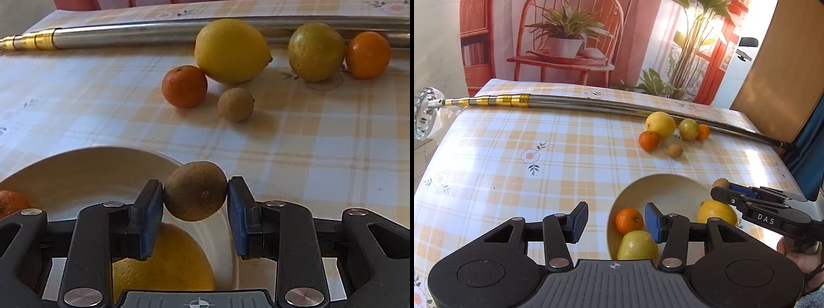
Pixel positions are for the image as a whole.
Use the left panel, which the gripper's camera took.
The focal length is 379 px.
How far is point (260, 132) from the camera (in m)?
0.271
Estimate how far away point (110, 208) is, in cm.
10.1
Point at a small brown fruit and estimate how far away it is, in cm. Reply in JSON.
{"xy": [196, 190], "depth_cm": 13.9}
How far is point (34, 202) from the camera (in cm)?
24.4
